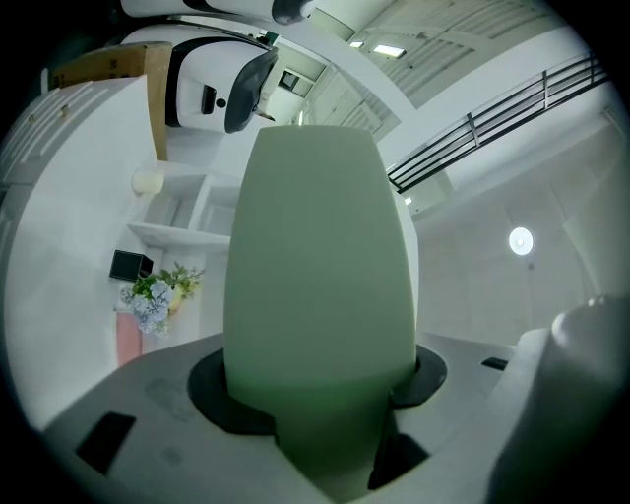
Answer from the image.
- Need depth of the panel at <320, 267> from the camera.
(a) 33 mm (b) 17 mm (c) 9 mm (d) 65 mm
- (d) 65 mm
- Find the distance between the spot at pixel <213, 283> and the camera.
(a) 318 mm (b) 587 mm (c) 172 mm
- (b) 587 mm
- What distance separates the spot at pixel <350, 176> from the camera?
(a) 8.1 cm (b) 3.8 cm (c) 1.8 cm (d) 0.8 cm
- (a) 8.1 cm
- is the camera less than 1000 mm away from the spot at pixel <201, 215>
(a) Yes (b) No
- (a) Yes
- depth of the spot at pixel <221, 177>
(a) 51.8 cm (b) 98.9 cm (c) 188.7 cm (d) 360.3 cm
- (a) 51.8 cm
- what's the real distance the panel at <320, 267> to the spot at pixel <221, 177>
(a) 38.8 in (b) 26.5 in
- (b) 26.5 in
